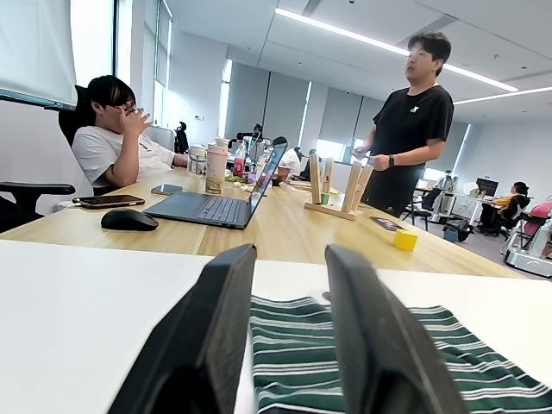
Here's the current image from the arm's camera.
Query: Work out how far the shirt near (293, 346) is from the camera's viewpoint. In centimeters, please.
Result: Looks like 25.4 centimeters.
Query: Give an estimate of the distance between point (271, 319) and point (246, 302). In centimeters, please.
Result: Just about 21.6 centimeters.
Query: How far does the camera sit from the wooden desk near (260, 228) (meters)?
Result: The camera is 0.618 meters from the wooden desk near (260, 228).
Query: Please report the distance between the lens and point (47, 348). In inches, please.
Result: Roughly 8.2 inches from the viewpoint.
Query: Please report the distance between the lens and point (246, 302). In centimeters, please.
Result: Point (246, 302) sits about 8.4 centimeters away.
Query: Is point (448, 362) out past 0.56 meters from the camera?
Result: No
